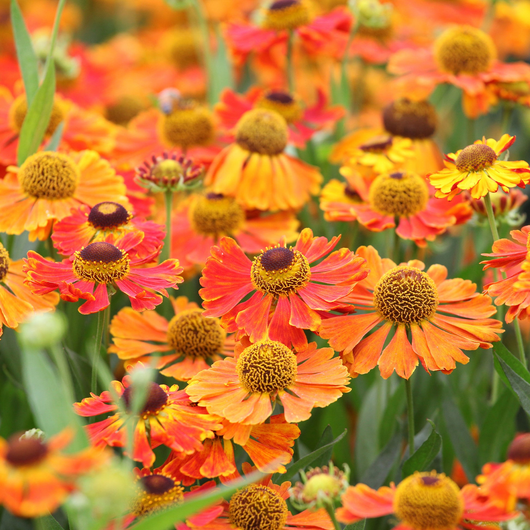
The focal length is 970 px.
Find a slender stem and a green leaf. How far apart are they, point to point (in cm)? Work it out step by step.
Slender stem: pixel (97, 348), depth ≈ 29.6 cm
Green leaf: pixel (49, 397), depth ≈ 24.4 cm
Offset in the image plane ≈ 0.9 cm
Depth offset = 29.6 − 24.4 = 5.2 cm
Straight-line distance = √(offset in the image plane² + depth offset²) = √(0.9² + 5.2²) = 5.3 cm
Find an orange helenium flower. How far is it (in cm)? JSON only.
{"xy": [411, 313], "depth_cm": 31.4}
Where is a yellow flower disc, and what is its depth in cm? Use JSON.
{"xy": [405, 295], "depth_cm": 31.2}
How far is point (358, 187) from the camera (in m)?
0.39
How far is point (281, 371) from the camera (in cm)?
29.6
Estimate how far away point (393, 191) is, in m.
0.37
